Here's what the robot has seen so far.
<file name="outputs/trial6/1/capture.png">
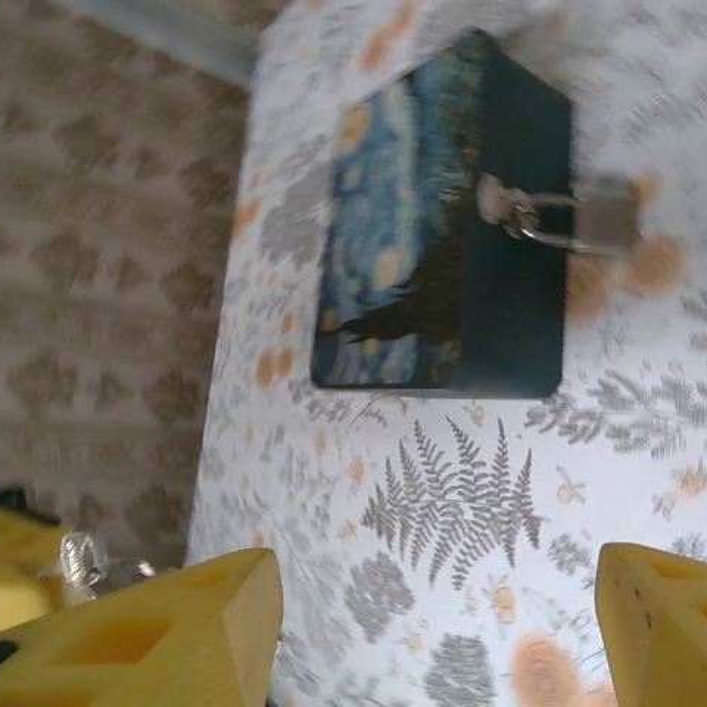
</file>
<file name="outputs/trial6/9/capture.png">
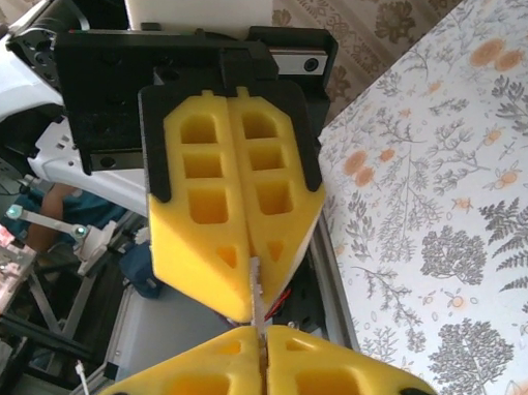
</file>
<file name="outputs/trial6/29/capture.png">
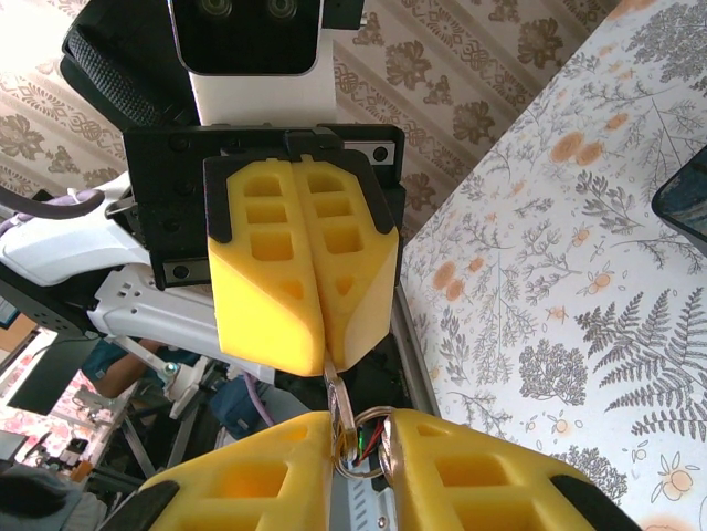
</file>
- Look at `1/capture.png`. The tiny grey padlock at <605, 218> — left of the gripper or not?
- nope
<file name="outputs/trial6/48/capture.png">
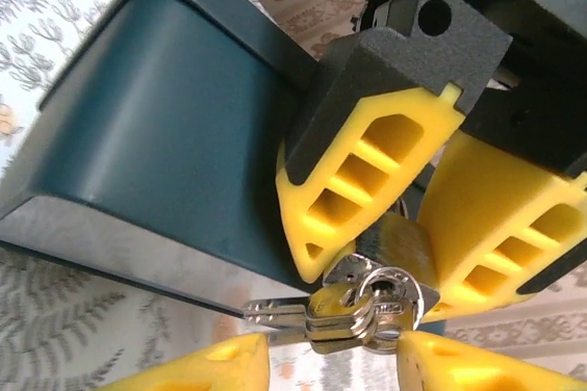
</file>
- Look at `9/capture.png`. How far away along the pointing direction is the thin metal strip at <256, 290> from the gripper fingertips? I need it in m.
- 0.010 m
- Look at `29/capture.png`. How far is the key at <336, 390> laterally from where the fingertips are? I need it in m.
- left 0.006 m
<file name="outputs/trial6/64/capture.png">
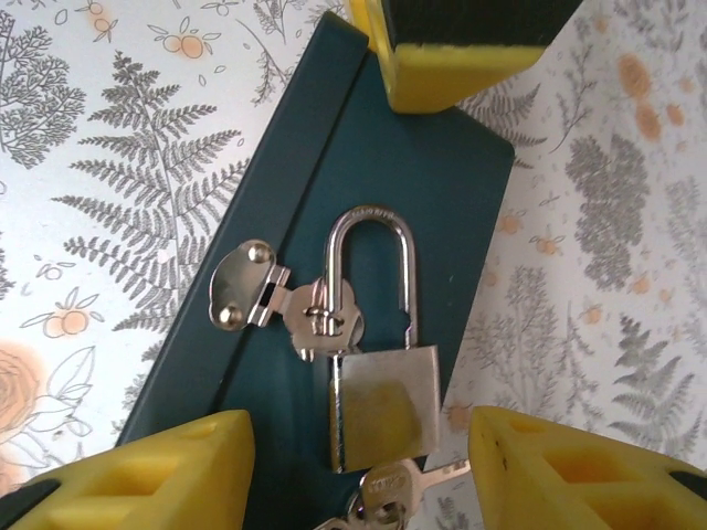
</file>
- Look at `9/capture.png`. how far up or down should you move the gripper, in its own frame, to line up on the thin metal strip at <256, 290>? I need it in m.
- up 0.008 m
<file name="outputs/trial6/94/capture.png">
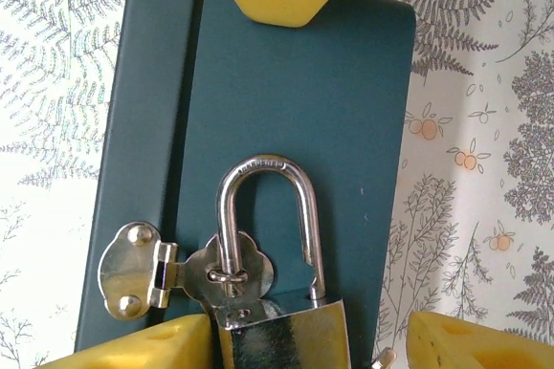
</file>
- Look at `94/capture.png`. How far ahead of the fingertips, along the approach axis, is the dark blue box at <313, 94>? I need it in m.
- 0.034 m
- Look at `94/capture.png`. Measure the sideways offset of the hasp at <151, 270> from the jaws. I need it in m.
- left 0.039 m
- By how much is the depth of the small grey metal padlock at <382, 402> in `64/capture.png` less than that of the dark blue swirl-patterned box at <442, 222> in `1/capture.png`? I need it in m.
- 0.159 m
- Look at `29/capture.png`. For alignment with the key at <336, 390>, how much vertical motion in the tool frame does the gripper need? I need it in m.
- up 0.007 m
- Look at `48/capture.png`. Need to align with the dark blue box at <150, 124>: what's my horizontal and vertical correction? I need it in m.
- left 0.042 m; up 0.048 m
